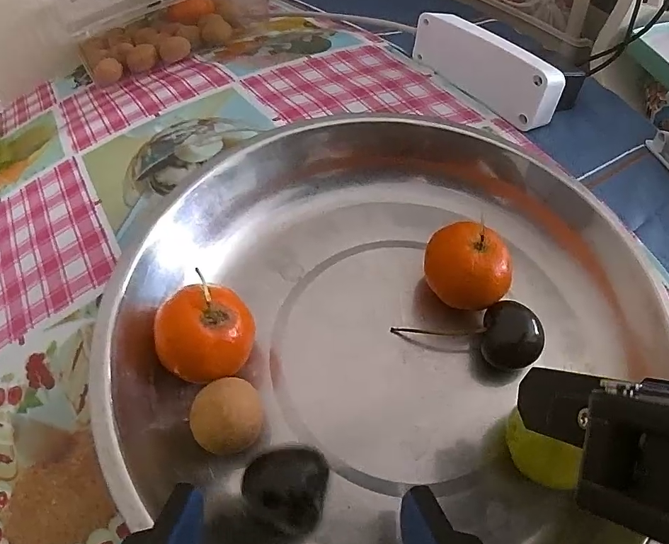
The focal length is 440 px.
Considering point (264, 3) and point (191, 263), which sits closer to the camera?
point (191, 263)

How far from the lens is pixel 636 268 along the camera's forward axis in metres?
0.164

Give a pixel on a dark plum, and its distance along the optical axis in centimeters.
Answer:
[284, 489], 11.7 centimeters

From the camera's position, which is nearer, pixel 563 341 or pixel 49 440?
pixel 49 440

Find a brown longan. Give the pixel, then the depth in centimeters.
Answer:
(224,414), 13.1 centimeters

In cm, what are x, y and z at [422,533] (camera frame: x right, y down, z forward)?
(2.2, 5.8, 8.5)

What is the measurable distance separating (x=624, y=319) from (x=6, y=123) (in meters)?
0.484

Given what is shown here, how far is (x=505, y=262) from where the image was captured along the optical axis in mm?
164

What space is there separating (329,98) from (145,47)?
0.584 ft

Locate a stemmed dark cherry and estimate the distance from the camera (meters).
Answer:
(510, 334), 0.154 meters

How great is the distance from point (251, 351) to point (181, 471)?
56 mm

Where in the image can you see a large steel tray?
[361, 161]

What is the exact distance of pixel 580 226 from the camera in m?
0.187

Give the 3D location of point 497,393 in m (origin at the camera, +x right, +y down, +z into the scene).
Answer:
(0.066, 0.045, 0.160)

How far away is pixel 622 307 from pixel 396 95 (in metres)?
0.198

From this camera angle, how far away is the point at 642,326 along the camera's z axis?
156 mm

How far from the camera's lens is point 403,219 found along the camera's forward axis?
8.26 inches

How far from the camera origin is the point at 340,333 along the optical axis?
0.174 metres

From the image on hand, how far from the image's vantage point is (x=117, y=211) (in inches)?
8.59

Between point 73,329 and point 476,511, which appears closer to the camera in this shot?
point 476,511

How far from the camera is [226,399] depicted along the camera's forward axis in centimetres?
13.4
